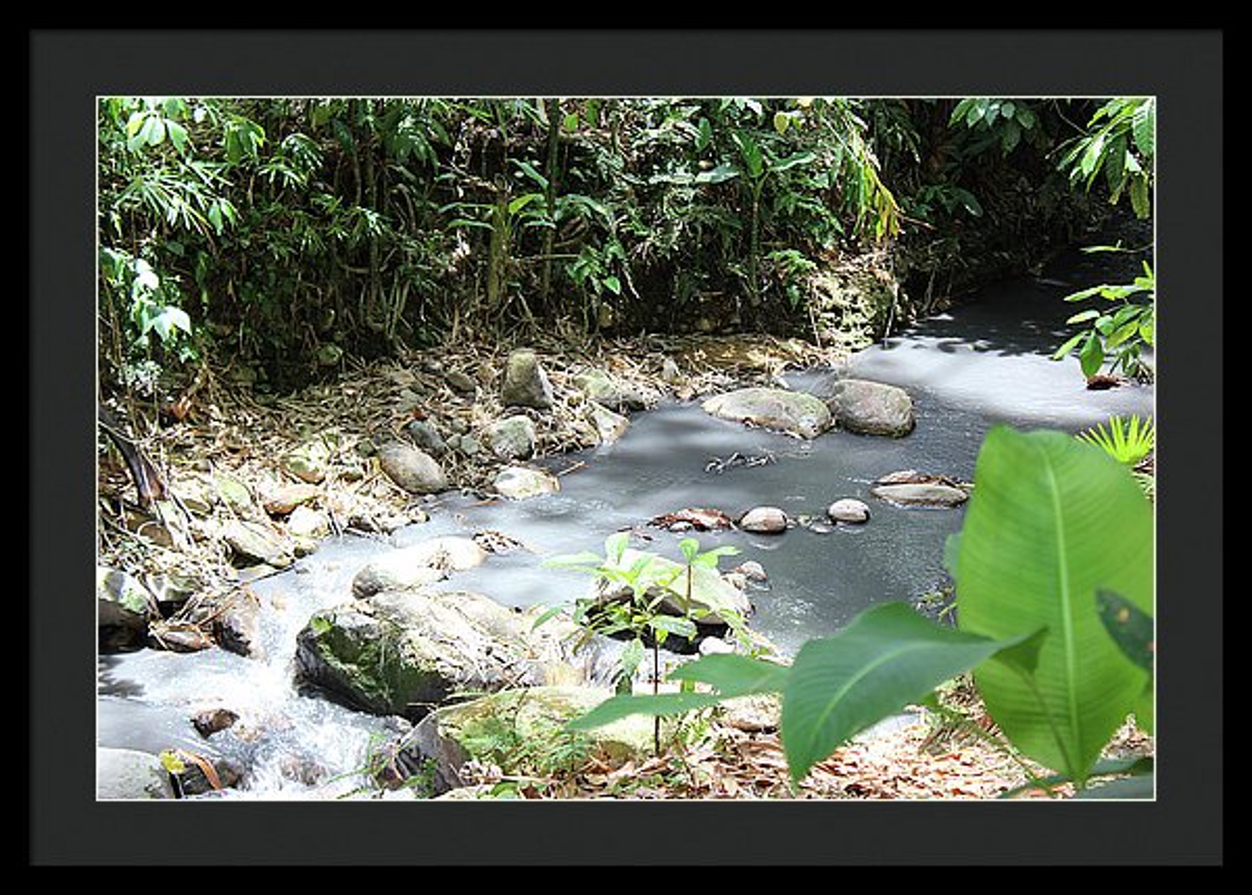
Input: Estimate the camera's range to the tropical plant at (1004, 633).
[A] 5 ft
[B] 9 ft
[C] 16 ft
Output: B
